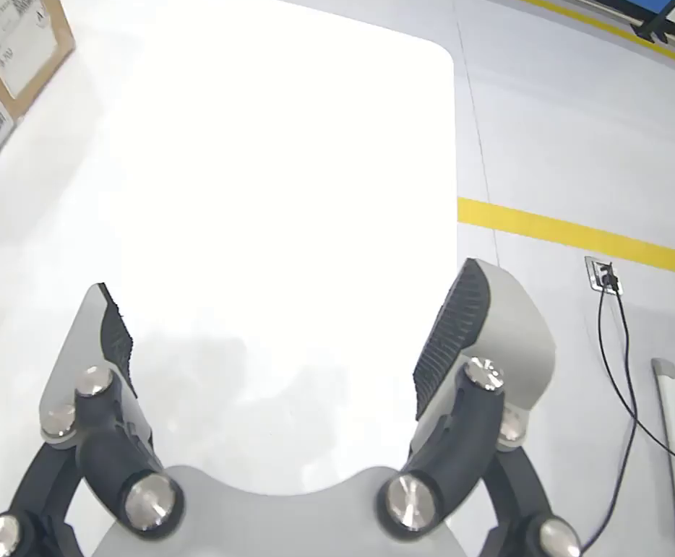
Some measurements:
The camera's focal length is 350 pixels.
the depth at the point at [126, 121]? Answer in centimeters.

~27.1cm

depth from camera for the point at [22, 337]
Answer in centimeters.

~20.0cm

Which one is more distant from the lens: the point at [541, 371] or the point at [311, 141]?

The point at [311, 141]

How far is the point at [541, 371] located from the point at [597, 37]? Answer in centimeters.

~241.5cm

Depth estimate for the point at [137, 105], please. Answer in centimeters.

~27.9cm

